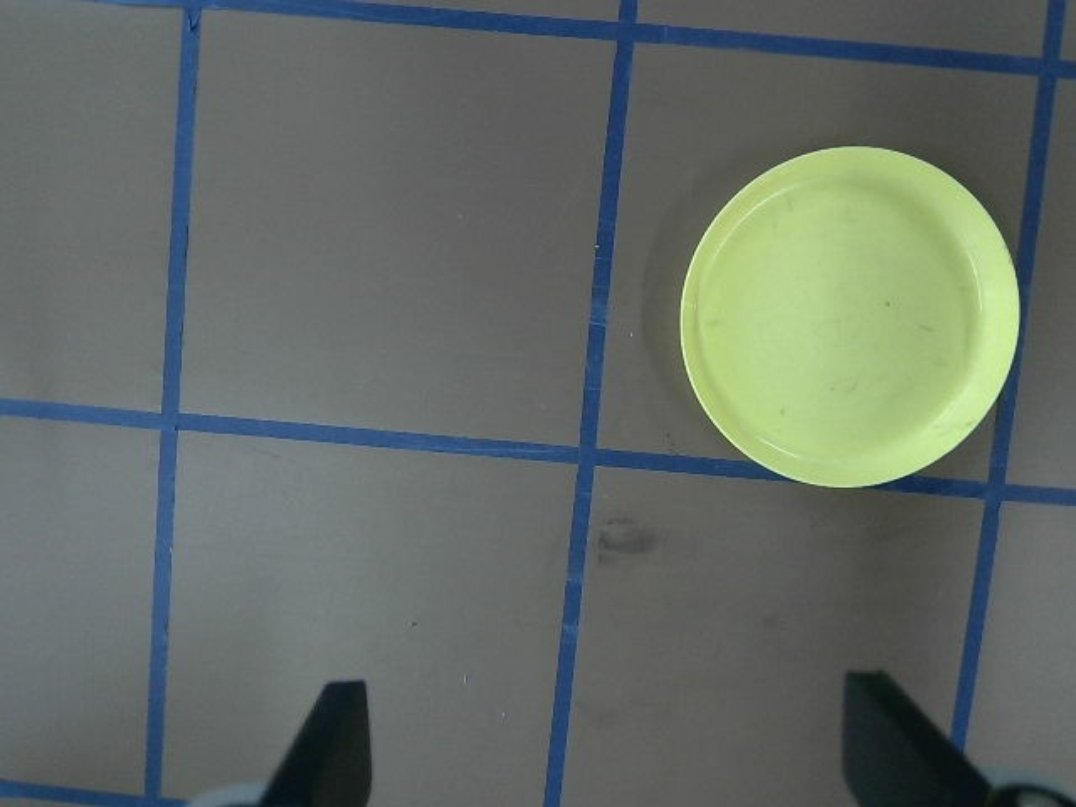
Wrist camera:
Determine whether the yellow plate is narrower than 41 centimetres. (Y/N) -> Y
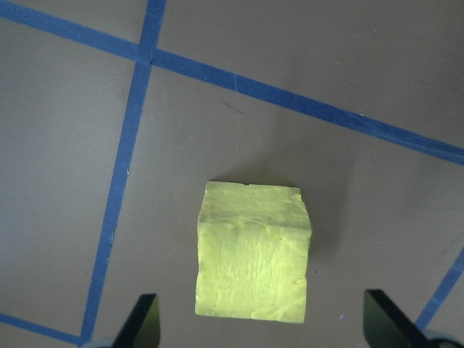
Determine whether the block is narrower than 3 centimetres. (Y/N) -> N
